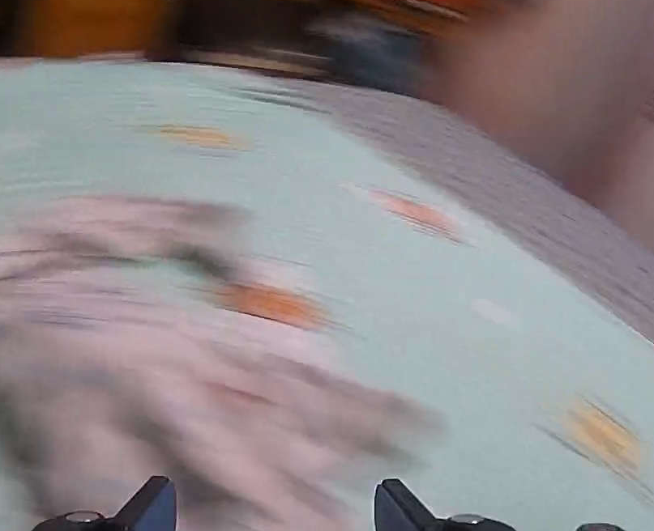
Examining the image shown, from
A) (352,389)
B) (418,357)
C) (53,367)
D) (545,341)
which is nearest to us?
(53,367)

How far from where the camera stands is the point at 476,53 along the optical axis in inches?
90.64

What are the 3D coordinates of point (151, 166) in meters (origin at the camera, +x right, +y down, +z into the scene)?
(-0.183, -0.108, 0.618)

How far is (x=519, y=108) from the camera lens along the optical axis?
7.533ft

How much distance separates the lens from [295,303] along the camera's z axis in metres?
0.486

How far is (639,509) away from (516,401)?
0.464ft

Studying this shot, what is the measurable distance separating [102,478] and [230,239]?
0.295m

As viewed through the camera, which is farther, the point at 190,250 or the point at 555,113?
the point at 555,113

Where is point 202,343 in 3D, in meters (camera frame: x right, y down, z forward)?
(-0.083, 0.052, 0.396)

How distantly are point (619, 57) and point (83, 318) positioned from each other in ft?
7.567

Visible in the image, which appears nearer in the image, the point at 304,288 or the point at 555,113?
the point at 304,288

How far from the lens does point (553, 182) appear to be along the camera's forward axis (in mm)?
1335

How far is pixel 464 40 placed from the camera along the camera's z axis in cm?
230.5

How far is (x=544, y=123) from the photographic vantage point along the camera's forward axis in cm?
227.6

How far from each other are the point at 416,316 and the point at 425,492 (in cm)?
21.4

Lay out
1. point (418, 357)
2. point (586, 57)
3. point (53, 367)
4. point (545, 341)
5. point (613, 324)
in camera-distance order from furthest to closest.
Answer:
point (586, 57), point (613, 324), point (545, 341), point (418, 357), point (53, 367)

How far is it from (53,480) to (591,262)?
2.885ft

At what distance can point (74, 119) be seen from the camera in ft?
2.170

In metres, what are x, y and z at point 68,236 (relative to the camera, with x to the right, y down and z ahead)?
(-0.204, -0.027, 0.452)

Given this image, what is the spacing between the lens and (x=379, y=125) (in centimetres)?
112.3

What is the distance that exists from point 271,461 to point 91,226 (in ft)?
0.869

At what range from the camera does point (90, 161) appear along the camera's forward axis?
0.579 meters
